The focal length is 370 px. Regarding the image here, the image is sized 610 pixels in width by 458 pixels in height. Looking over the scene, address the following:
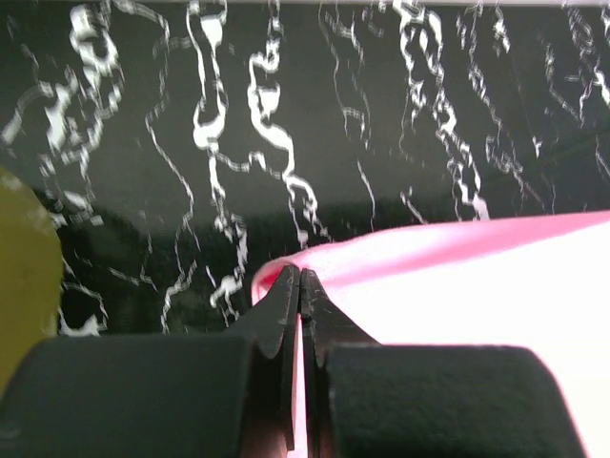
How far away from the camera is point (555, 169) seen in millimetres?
304

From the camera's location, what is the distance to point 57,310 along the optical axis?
188 mm

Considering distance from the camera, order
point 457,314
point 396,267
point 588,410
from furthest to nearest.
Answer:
point 588,410 > point 457,314 > point 396,267

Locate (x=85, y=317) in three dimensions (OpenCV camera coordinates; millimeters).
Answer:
(-124, 48, 207)

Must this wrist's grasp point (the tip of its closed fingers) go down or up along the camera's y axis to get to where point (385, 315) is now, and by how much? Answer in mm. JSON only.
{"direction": "down", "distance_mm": 31}

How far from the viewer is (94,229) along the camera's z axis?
0.707 feet

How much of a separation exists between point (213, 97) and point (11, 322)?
0.172m

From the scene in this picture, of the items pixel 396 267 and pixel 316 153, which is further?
pixel 316 153

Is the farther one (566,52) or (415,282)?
(566,52)

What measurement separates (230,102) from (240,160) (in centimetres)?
4.1

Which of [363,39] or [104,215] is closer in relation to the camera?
[104,215]

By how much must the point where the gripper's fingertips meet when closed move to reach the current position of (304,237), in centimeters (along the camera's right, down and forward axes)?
(0.1, -1.6, 9.5)

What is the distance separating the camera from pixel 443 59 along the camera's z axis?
11.63 inches

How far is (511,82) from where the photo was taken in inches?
12.13

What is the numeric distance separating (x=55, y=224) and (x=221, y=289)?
10.1 centimetres

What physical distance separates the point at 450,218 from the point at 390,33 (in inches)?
5.94

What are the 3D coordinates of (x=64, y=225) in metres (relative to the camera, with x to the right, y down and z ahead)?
(-0.140, -0.004, 0.212)

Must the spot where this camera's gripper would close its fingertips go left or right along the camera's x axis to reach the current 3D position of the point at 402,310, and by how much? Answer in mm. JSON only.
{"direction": "right", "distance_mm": 61}

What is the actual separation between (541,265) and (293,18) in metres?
0.253

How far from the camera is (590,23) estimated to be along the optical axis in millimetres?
341

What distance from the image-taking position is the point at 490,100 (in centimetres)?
30.0

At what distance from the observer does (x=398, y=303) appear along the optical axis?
22.6 cm

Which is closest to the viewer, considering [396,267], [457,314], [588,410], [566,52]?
[396,267]

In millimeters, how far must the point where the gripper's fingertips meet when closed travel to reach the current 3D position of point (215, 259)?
96

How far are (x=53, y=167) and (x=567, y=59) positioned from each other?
414 millimetres

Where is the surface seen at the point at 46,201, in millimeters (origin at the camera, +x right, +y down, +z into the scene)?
(-150, -18, 211)

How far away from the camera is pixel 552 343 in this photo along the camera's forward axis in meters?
0.284
